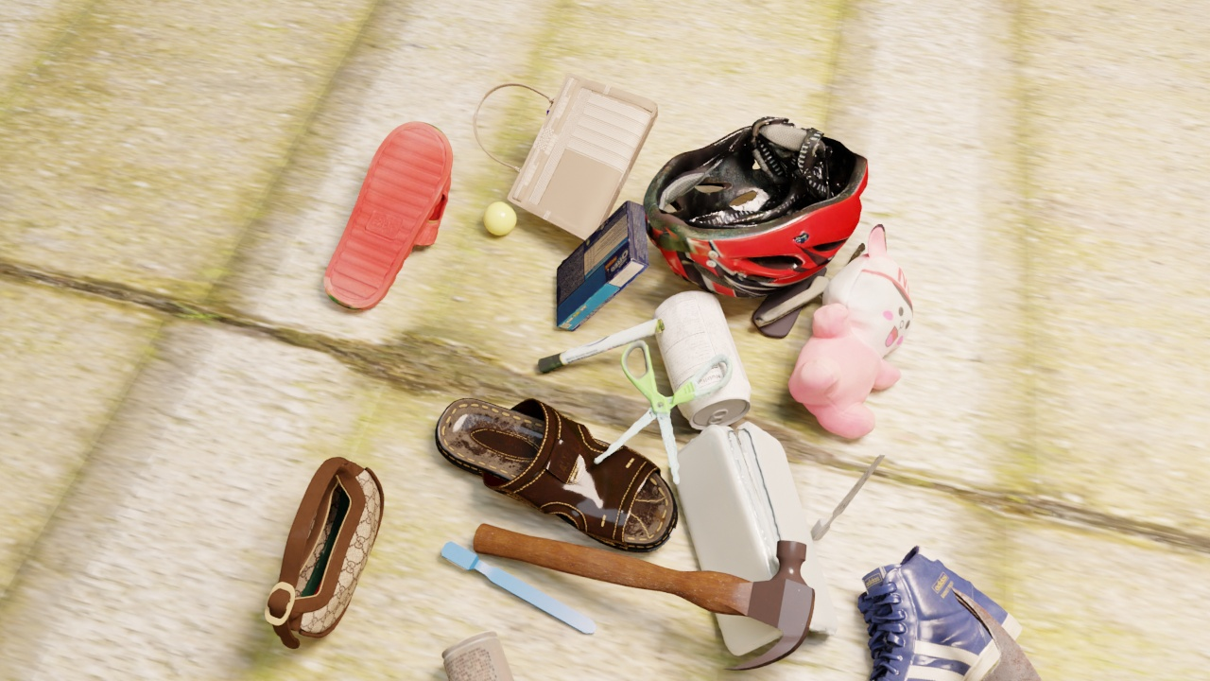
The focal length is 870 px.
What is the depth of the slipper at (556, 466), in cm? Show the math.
Opposite edges: (445, 409), (675, 525)
Physical size parallel to the image plane ≈ 25.7 cm
Apparent size = sqrt((675 - 445)^2 + (525 - 409)^2) = 258 px
Distance from the camera = focal length * physical size / apparent size = 870 * 25.7 / 258 = 86.7 cm
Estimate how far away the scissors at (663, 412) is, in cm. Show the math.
Opposite edges: (711, 359), (677, 484)
Physical size parallel to the image plane ≈ 12.7 cm
Apparent size = sqrt((711 - 677)^2 + (484 - 359)^2) = 130 px
Distance from the camera = focal length * physical size / apparent size = 870 * 12.7 / 130 = 85.0 cm
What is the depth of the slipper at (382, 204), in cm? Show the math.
Opposite edges: (433, 125), (356, 309)
Physical size parallel to the image plane ≈ 23.8 cm
Apparent size = sqrt((433 - 356)^2 + (309 - 125)^2) = 199 px
Distance from the camera = focal length * physical size / apparent size = 870 * 23.8 / 199 = 104.1 cm
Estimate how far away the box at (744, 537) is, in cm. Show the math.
Opposite edges: (711, 425), (776, 639)
Physical size parallel to the image plane ≈ 21.6 cm
Apparent size = sqrt((776 - 711)^2 + (639 - 425)^2) = 224 px
Distance from the camera = focal length * physical size / apparent size = 870 * 21.6 / 224 = 83.9 cm
